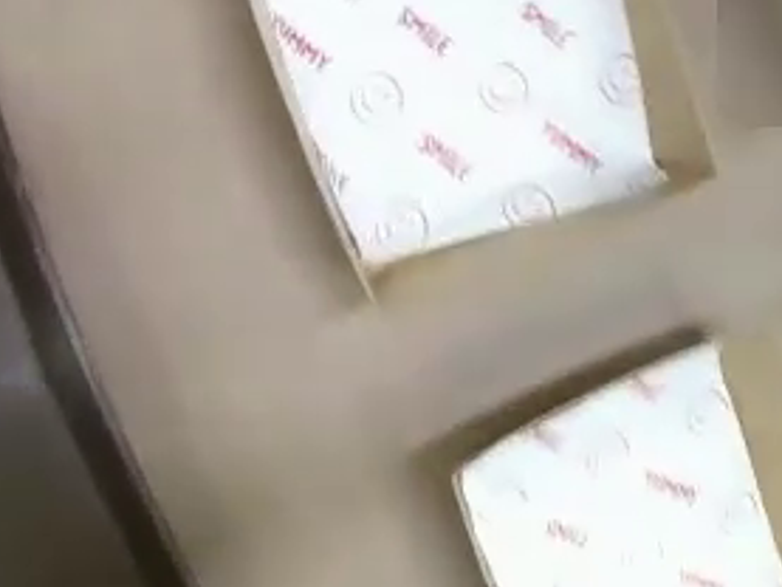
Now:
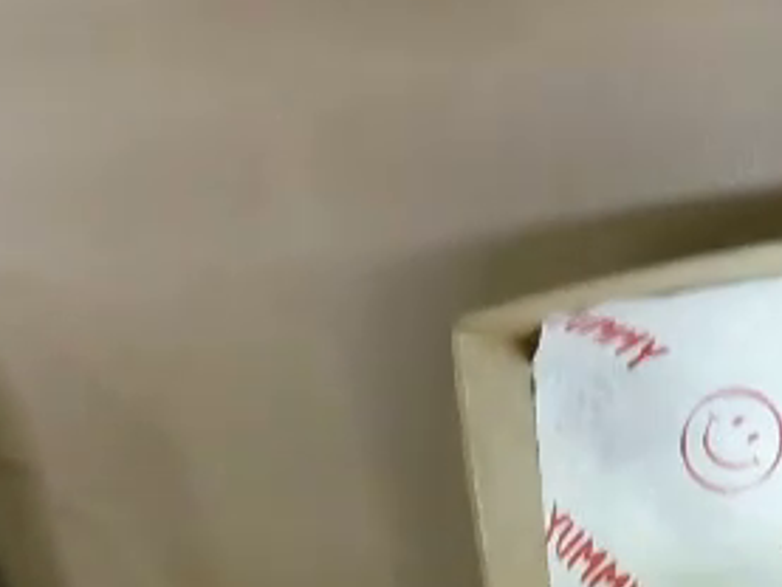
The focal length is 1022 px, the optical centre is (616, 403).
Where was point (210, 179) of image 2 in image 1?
out of view
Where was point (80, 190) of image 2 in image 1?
out of view
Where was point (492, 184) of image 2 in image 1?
out of view
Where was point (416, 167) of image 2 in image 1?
out of view
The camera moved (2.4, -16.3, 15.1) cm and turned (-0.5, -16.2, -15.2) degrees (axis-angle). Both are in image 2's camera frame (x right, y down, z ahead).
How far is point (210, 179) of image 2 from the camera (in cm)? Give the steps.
Match in image 1: out of view, so can't triangulate
Depth ~ 15.6 cm
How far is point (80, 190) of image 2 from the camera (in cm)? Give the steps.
Match in image 1: out of view, so can't triangulate
Depth ~ 15.4 cm
